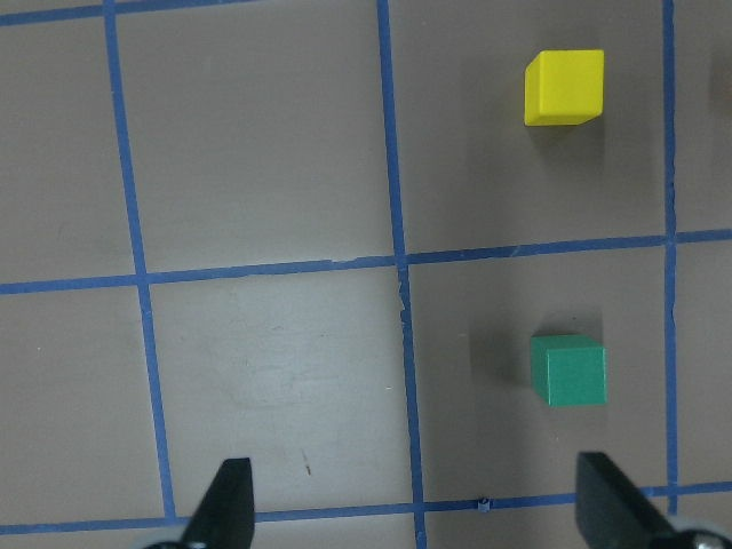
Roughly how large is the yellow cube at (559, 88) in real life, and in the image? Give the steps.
True size ≈ 6.1 cm
Edges: (525, 88), (603, 88)
Apparent size = 603 - 525 = 78 px
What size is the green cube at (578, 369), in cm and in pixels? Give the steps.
True size ≈ 6.2 cm
Edges: (532, 371), (605, 369)
Apparent size = √((605 - 532)² + (371 - 369)²) = 73 px
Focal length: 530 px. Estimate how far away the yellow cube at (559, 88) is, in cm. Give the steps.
Depth = focal length × true size / apparent size = 530 × 6.1 / 78 = 41.4 cm
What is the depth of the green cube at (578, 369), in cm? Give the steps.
Depth = focal length × true size / apparent size = 530 × 6.2 / 73 = 45.0 cm
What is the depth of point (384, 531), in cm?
51.4
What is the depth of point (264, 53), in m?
0.465
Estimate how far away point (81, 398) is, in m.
0.505
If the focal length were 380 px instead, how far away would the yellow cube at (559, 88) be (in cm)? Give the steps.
Depth = focal length × true size / apparent size = 380 × 6.1 / 78 = 29.7 cm
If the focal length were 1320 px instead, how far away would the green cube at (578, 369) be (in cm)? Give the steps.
Depth = focal length × true size / apparent size = 1320 × 6.2 / 73 = 112.1 cm
